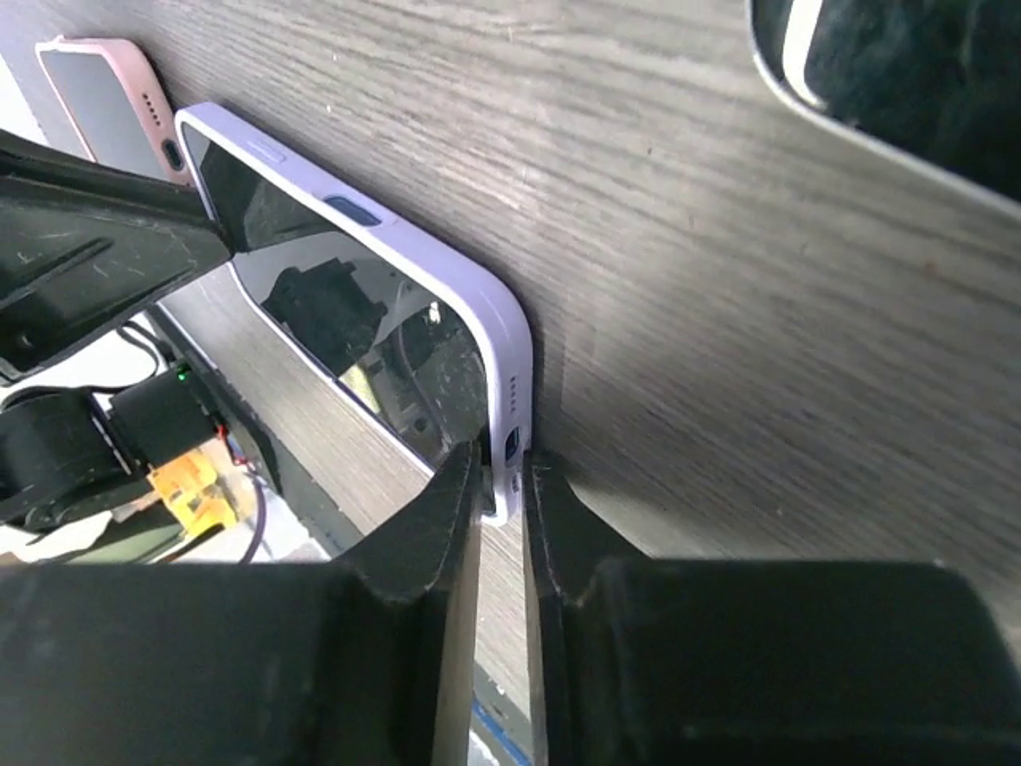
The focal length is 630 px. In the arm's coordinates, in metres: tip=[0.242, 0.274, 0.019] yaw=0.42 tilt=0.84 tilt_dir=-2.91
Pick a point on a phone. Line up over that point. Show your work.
Phone: pixel (420, 335)
Spot straight below the gripper: (520, 444)
Gap right in the picture ≈ -0.022 m
Gap up in the picture ≈ 0.026 m
Picture right, in the arm's axes = (cos(yaw), sin(yaw)) = (cos(0.42), sin(0.42)) = (0.913, 0.408)
Picture up, in the arm's axes = (-sin(yaw), cos(yaw)) = (-0.408, 0.913)
Move = gap right · picture right + gap up · picture up = -0.022 · (0.913, 0.408) + 0.026 · (-0.408, 0.913) = (-0.031, 0.015) m
New position = tip + move = (0.242, 0.274) + (-0.031, 0.015) = (0.211, 0.289) m
Distance to move = √((-0.031)² + 0.015²) = 0.034 m
Lined up before moving (within 0.02 m)? 0.034 ≥ 0.02, so no
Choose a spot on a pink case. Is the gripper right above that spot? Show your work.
Pink case: pixel (133, 71)
Spot straight below the gripper: (520, 444)
Gap right in the picture ≈ -0.181 m
Gap up in the picture ≈ 0.050 m
Picture right, in the arm's axes = (cos(yaw), sin(yaw)) = (cos(0.42), sin(0.42)) = (0.913, 0.408)
Picture up, in the arm's axes = (-sin(yaw), cos(yaw)) = (-0.408, 0.913)
Move = gap right · picture right + gap up · picture up = -0.181 · (0.913, 0.408) + 0.050 · (-0.408, 0.913) = (-0.186, -0.028) m
New position = tip + move = (0.242, 0.274) + (-0.186, -0.028) = (0.056, 0.246) m
Distance to move = √((-0.186)² + (-0.028)²) = 0.188 m
Lined up (within 0.02 m)? 0.188 ≥ 0.02, so no
